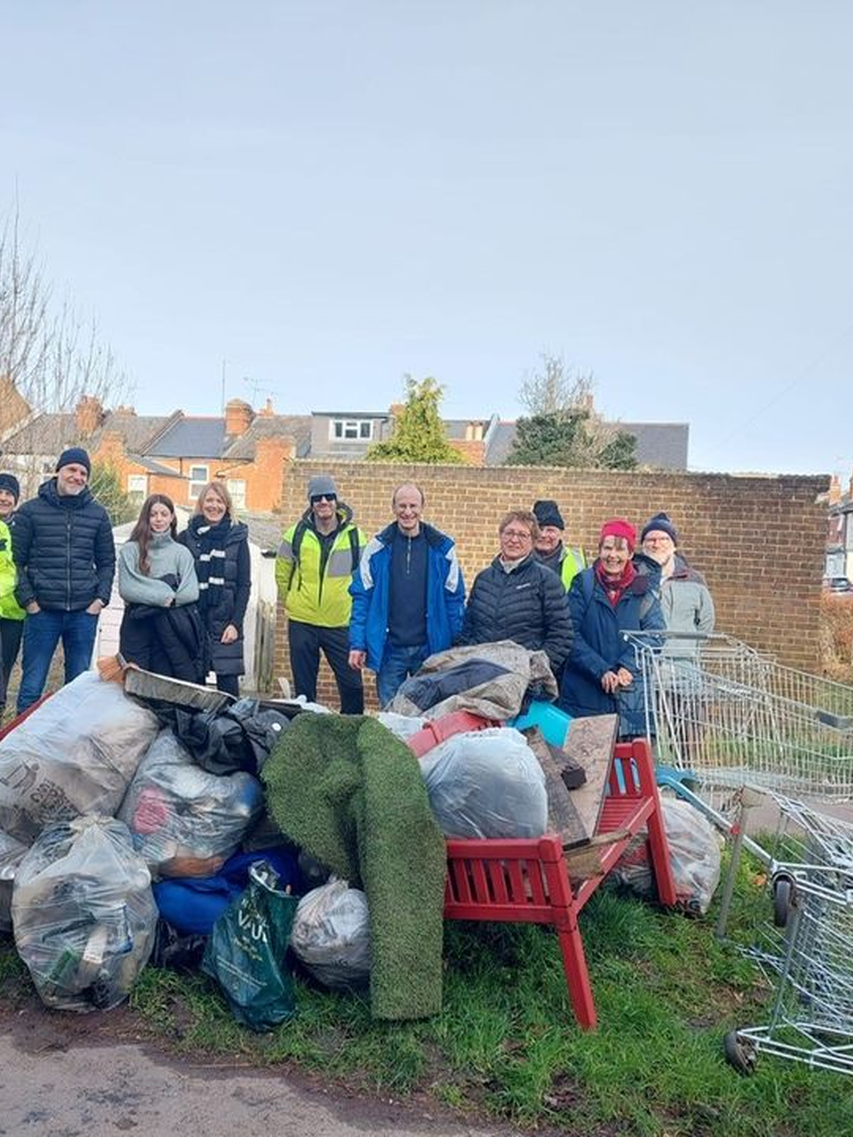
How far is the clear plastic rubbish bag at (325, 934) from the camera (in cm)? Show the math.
Edges: (331, 880), (331, 989)
Real span ≈ 38.0 cm
Apparent span = 989 − 880 = 109 px
Focal length ≈ 1090 px
Distance = focal length × real span ÷ apparent span = 1090 × 38.0 ÷ 109 = 380.0 cm
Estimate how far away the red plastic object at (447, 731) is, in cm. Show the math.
Edges: (410, 748), (482, 717)
Real span ≈ 33.1 cm
Apparent span = √((482 − 410)² + (748 − 717)²) = 78 px
Distance = focal length × real span ÷ apparent span = 1090 × 33.1 ÷ 78 = 462.6 cm
